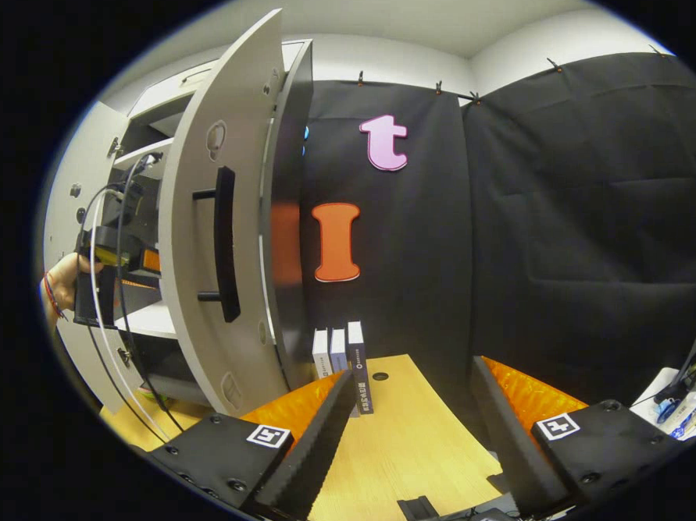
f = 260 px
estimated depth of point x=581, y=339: 515 millimetres.
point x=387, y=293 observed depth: 973 millimetres.
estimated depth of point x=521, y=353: 755 millimetres.
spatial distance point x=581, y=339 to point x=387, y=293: 780 millimetres.
